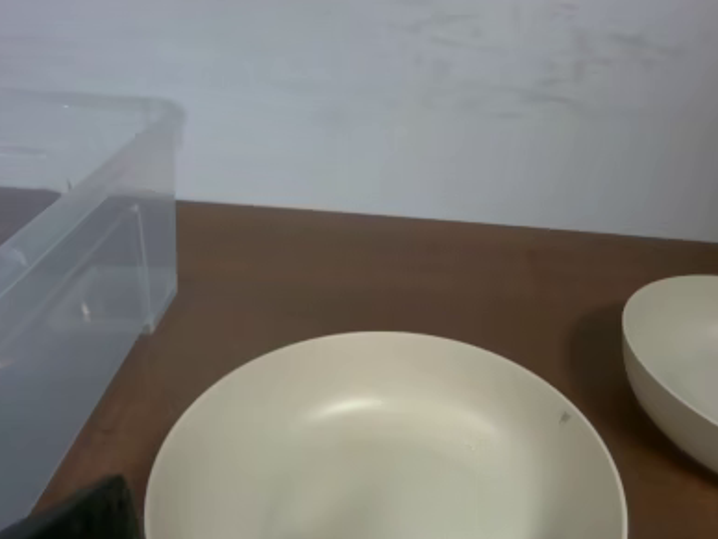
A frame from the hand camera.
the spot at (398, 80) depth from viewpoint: 57.0 centimetres
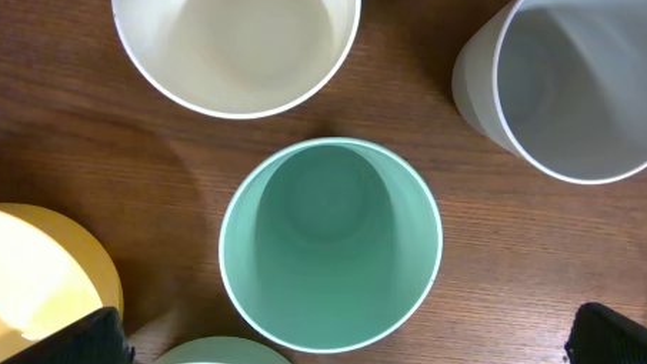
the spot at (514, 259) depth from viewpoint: 25.1 centimetres
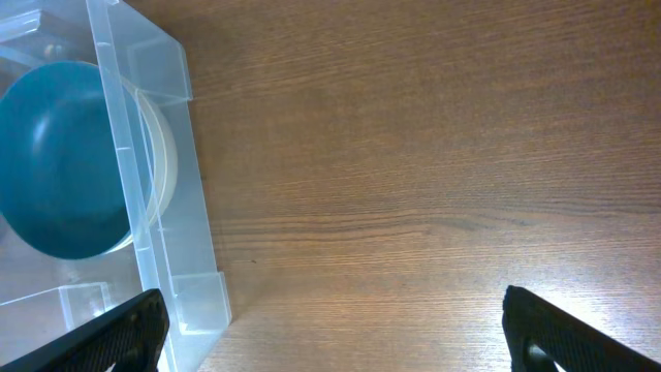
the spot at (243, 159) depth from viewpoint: 38.4 centimetres
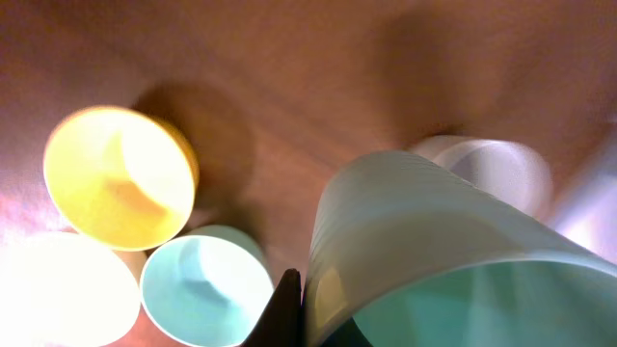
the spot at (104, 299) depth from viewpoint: 31.7 centimetres
